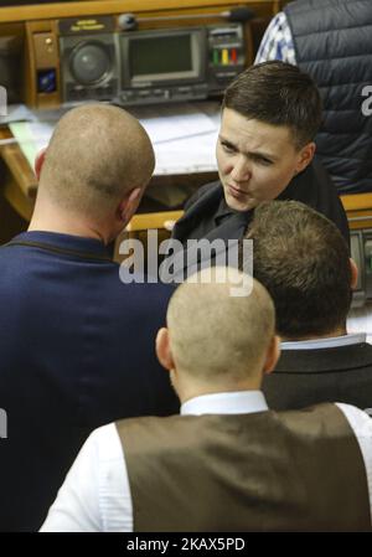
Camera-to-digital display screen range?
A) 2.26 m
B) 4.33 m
B
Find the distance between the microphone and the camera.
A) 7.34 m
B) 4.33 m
B
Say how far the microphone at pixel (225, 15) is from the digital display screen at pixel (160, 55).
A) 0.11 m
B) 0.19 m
B
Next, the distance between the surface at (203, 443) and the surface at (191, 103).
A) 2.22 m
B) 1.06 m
A
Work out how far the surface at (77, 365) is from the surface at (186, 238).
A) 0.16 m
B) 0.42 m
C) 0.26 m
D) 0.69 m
D
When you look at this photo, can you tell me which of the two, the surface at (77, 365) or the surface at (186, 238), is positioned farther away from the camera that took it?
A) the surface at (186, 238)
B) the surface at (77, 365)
A
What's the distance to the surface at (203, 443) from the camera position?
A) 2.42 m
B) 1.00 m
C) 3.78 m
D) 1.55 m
A
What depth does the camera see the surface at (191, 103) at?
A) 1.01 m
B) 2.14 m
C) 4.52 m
C
